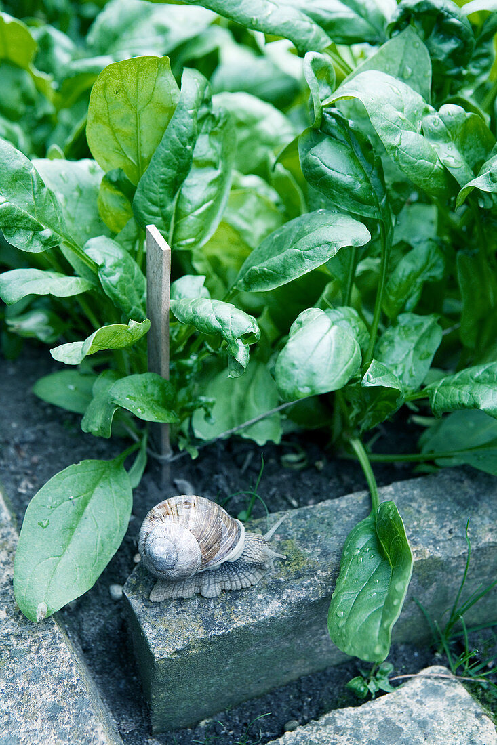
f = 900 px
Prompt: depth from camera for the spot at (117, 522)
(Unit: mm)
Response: 350mm

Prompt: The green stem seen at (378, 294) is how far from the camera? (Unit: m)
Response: 0.381m

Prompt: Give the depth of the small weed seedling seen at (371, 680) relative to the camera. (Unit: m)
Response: 0.360m

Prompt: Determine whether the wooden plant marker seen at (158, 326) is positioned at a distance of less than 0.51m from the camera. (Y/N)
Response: Y

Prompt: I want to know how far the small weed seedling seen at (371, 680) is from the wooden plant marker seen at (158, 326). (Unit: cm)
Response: 16.5cm

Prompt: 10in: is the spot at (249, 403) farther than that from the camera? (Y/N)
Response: Y

